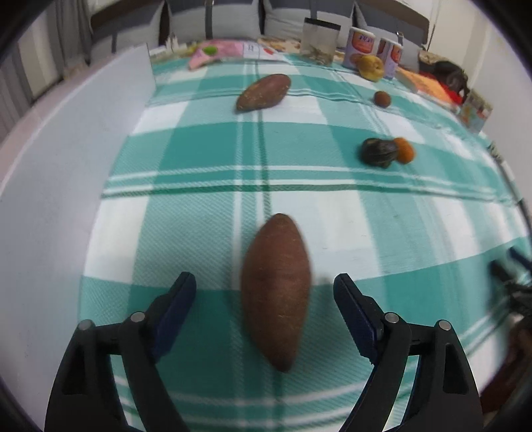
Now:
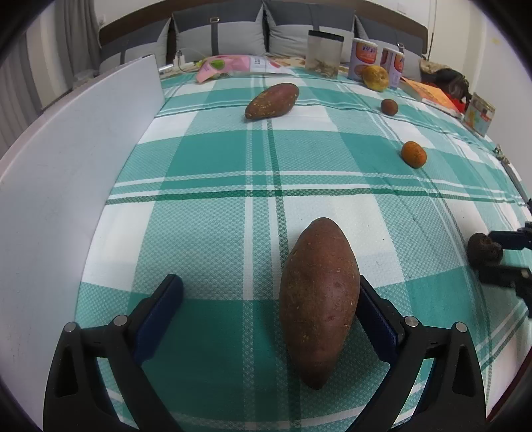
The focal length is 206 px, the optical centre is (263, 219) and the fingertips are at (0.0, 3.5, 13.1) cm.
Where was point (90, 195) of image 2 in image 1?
[86, 191]
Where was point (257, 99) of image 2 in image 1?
[248, 90]
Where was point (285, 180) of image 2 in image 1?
[273, 175]
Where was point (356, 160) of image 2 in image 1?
[344, 155]
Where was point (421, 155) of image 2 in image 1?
[408, 152]
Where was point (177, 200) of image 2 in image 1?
[170, 194]
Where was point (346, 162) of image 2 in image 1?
[333, 157]
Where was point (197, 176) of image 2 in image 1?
[189, 170]
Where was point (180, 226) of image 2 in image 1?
[174, 221]
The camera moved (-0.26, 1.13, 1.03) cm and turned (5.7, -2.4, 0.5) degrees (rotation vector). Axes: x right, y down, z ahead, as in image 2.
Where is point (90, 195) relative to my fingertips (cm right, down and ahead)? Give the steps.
In image 1: (86, 191)
Lens distortion: too large to triangulate
Depth ≈ 13.9 cm
Right of the camera ≈ -16.0 cm
Down from the camera ≈ -2.3 cm
From the fingertips = (right, down, depth) − fingertips = (-16.0, -2.3, 13.9) − (0.0, 3.5, 13.1) = (-16.0, -5.8, 0.8) cm
Would closing now pinch that exact spot? no
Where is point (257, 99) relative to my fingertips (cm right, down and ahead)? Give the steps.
In image 1: (248, 90)
Lens distortion: too large to triangulate
Depth ≈ 21.2 cm
Right of the camera ≈ -0.7 cm
Down from the camera ≈ -14.2 cm
From the fingertips = (right, down, depth) − fingertips = (-0.7, -14.2, 21.2) − (0.0, 3.5, 13.1) = (-0.7, -17.7, 8.1) cm
Would closing now pinch that exact spot? no
